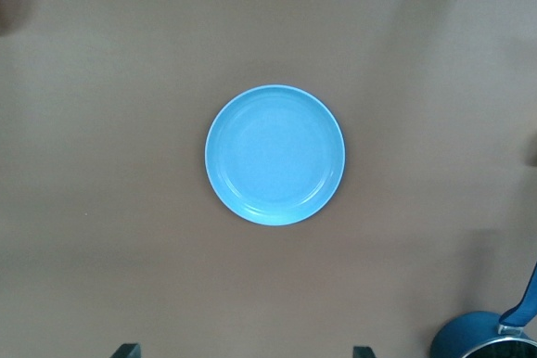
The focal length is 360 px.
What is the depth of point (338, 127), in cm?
49.7
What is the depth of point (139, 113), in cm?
51.5
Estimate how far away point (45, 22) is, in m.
0.479
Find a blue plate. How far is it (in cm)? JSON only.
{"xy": [274, 144], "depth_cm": 52.1}
